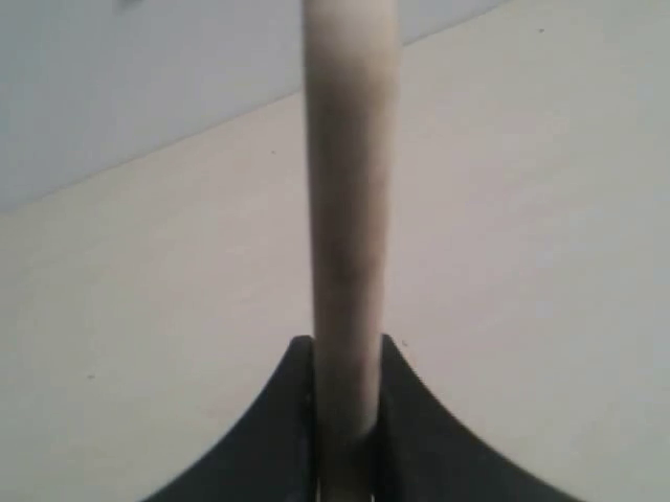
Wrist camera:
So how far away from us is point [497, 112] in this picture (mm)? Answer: 369mm
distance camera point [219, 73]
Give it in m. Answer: 0.446m
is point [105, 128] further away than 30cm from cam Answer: yes
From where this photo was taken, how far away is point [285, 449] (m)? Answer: 0.074m
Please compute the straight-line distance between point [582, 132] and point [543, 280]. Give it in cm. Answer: 12.0cm
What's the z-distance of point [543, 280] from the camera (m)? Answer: 0.265m
